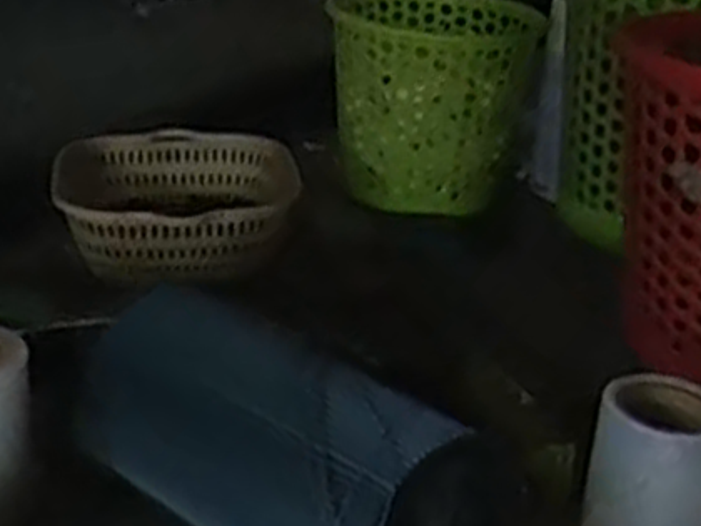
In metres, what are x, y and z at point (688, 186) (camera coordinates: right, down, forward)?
(0.234, -0.053, 0.852)

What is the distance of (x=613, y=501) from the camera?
708 millimetres

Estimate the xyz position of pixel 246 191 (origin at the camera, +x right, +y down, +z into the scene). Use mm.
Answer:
(-98, -68, 1162)

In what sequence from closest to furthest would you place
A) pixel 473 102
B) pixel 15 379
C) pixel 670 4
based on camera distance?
pixel 15 379, pixel 670 4, pixel 473 102

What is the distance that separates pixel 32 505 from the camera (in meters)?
0.690

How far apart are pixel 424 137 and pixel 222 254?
296 millimetres

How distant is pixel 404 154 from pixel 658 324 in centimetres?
37.6

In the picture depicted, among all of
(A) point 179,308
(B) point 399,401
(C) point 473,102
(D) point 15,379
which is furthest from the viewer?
(C) point 473,102

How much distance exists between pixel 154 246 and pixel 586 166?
1.355 ft

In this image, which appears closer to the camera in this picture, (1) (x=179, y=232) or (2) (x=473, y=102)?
(1) (x=179, y=232)

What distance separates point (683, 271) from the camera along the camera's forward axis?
0.875 metres

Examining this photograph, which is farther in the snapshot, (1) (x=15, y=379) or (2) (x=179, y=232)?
(2) (x=179, y=232)

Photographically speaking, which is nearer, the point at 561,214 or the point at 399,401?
the point at 399,401

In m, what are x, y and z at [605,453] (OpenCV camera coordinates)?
(0.144, 0.108, 0.699)

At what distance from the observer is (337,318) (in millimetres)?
991

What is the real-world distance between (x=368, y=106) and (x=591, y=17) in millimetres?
229

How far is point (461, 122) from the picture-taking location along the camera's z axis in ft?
3.887

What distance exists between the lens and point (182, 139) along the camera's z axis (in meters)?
1.178

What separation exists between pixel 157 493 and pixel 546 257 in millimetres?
584

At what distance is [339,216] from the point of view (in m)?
1.226

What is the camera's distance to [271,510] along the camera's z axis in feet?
2.054

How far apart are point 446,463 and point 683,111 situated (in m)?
0.339

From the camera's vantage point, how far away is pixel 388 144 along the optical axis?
120.6cm
